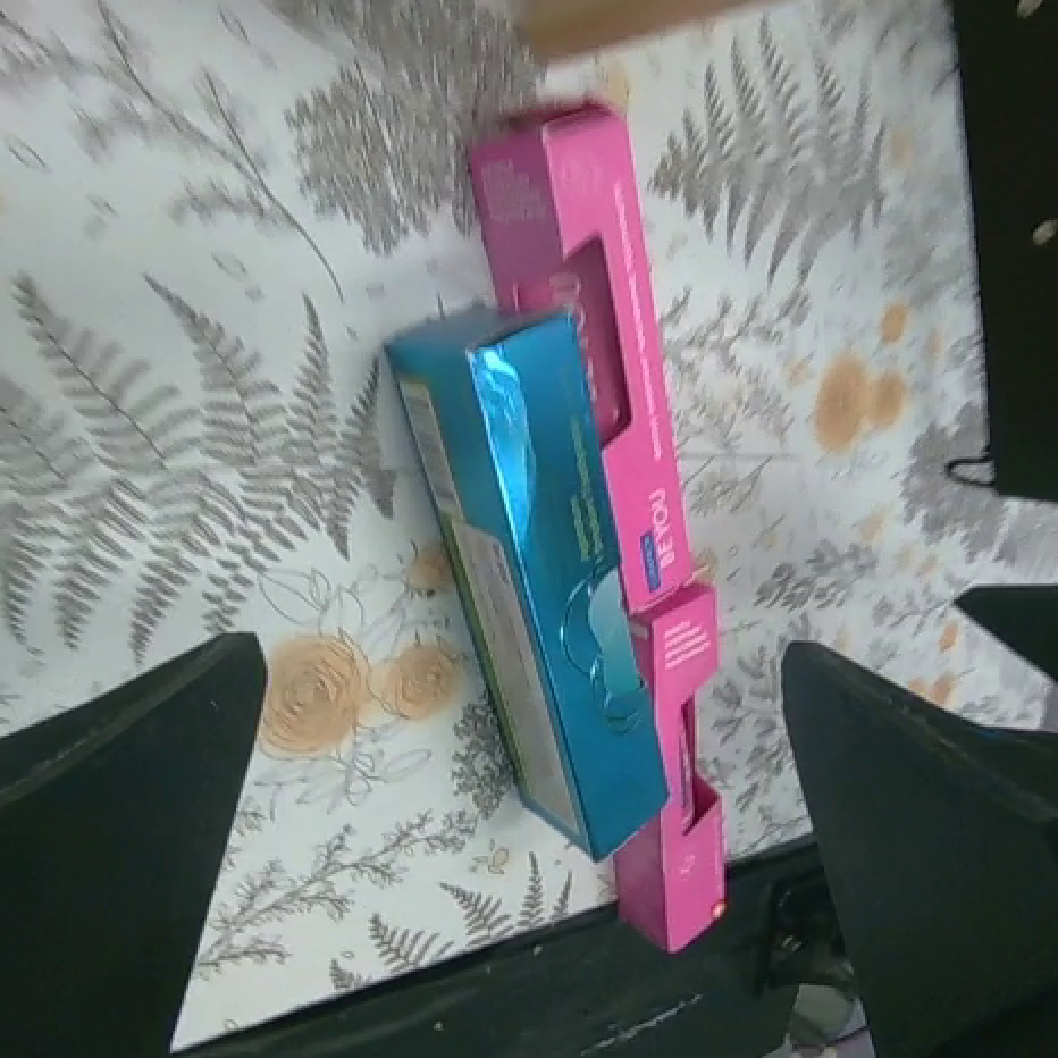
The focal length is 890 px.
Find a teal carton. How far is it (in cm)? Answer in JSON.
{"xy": [491, 384], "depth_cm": 23.9}
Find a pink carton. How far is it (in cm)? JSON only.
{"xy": [673, 861], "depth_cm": 36.5}
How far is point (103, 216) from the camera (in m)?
0.21
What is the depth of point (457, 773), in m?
0.33
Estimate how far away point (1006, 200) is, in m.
0.40
